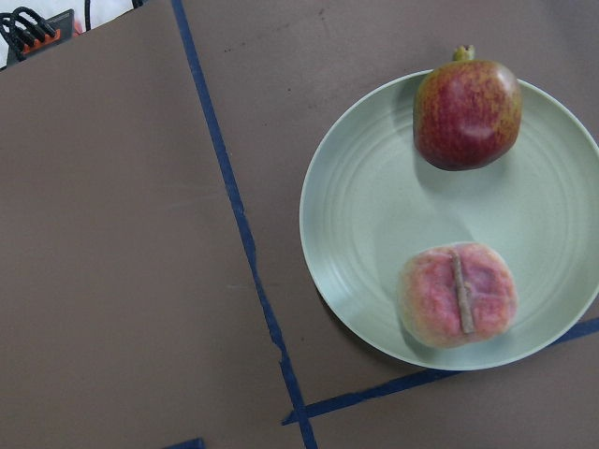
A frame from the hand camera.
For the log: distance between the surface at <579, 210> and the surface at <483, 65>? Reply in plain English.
Roughly 13.4 cm.
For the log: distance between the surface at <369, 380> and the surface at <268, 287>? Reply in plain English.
Roughly 11.2 cm.
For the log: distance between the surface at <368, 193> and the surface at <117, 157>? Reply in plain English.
Roughly 23.8 cm.
